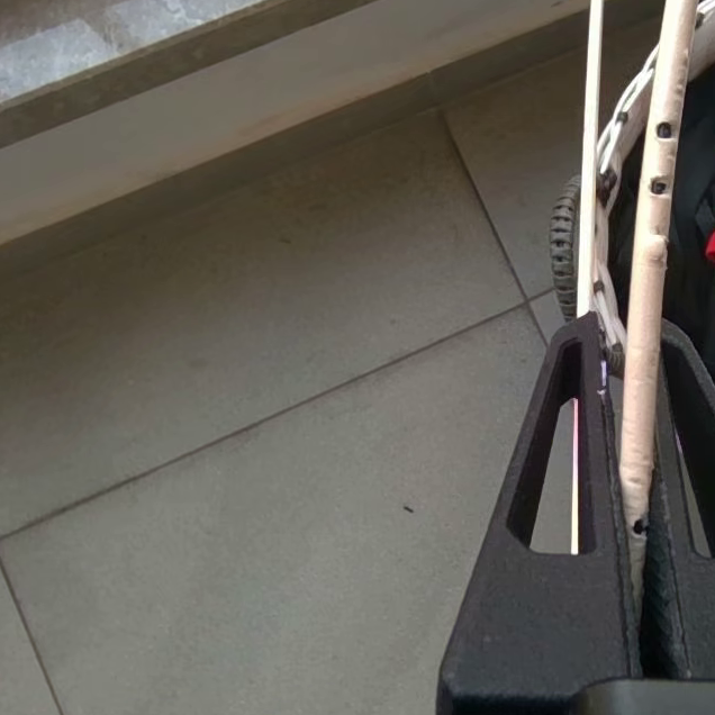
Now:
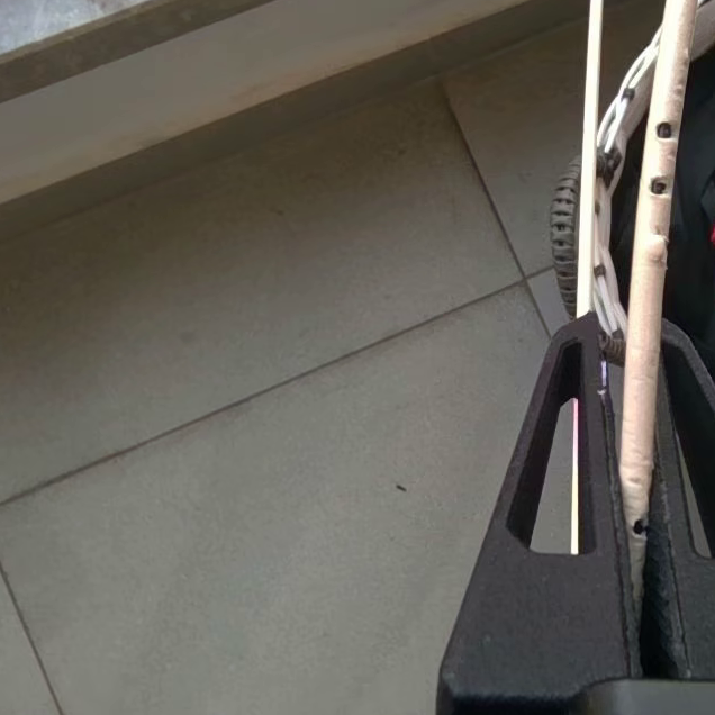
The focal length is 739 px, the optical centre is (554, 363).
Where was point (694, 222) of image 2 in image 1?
[688, 237]
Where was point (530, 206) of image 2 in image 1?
[530, 230]
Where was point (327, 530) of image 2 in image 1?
[336, 552]
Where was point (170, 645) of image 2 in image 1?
[181, 671]
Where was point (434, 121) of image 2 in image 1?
[436, 151]
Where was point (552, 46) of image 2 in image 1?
[549, 76]
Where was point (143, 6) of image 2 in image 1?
[157, 45]
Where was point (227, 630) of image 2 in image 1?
[237, 654]
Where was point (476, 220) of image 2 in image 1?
[478, 245]
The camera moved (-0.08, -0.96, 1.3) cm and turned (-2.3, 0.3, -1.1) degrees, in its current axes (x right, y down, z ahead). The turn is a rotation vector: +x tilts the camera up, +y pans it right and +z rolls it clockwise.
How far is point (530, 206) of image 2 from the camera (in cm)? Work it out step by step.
Same point in image 1: (530, 230)
Lens distortion: small
Corrected for the turn = (530, 230) rotated by (2.3, -0.3, 1.1) degrees = (529, 199)
Disparity in y = 199 - 206 = -7 px, too small to triangulate
Depth by eye ≈ 76.8 cm
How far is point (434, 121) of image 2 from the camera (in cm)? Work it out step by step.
Same point in image 1: (436, 151)
Lens distortion: small
Corrected for the turn = (436, 151) rotated by (2.3, -0.3, 1.1) degrees = (435, 116)
Disparity in y = 116 - 121 = -5 px, too small to triangulate
Depth by eye ≈ 76.1 cm
